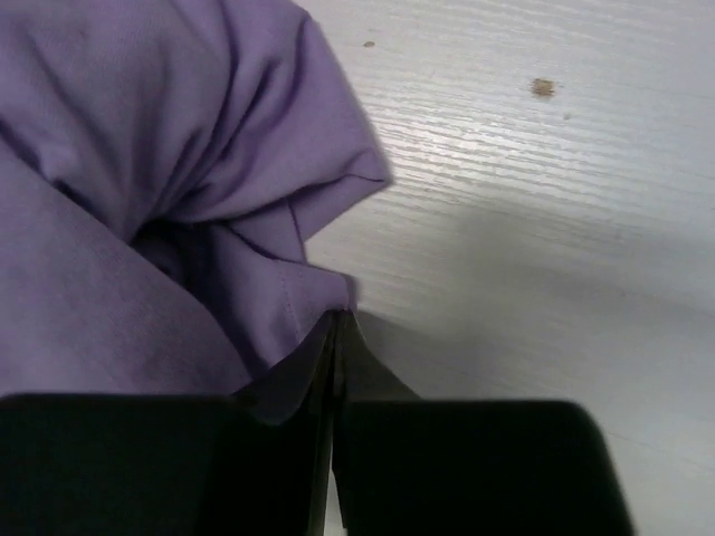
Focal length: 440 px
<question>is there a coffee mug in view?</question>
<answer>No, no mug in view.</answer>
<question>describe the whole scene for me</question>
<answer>A bunched-up purple cloth covers the left side of the view, with folds and a visible line of stitching near its edge. The rest is a pale surface with fine grain lines and a few small brownish marks near the top. Two dark gripper fingers come in from the bottom, with their tips meeting close to the cloth's edge.</answer>
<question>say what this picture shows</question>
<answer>A close-up of a gripper's dark fingertips at the edge of a crumpled purple cloth on a pale, wood-grained surface.</answer>
<question>What's the z-distance of the table @ [536, 223] from the camera? [inches] Just the number.</question>
<answer>5.2</answer>
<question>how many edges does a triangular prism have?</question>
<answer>9 edges</answer>
